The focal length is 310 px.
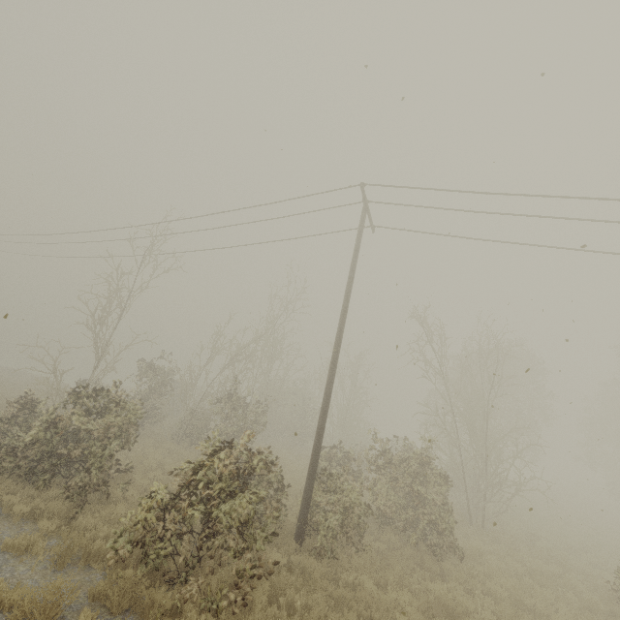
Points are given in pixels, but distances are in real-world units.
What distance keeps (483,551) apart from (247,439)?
38.3ft

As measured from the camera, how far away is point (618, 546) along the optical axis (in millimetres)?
17234

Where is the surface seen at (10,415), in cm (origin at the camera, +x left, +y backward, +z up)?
(1078, -1115, -378)

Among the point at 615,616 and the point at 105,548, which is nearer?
the point at 105,548

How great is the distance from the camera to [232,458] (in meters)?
6.95

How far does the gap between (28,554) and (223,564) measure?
4.13 meters

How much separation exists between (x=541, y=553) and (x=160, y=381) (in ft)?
69.6

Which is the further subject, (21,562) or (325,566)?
(325,566)

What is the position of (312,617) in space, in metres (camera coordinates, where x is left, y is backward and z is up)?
(-0.05, -6.07, -6.03)

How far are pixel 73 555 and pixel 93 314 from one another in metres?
12.3

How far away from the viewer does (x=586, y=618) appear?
8.19 meters

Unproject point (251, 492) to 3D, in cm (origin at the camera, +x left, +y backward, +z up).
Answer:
(132, -696, -410)

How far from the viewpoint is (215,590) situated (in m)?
6.21

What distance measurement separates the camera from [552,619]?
7855mm

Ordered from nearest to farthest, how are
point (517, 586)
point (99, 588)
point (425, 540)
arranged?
point (99, 588), point (517, 586), point (425, 540)

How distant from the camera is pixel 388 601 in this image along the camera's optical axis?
701 centimetres

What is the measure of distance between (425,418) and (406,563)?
2861 cm

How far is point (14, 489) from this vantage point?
8812 mm

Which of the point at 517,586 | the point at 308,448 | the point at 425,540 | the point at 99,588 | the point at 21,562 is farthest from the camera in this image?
the point at 308,448

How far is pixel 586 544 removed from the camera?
15.2 m

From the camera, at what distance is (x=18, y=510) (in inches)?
297

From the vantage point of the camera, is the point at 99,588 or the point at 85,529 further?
the point at 85,529
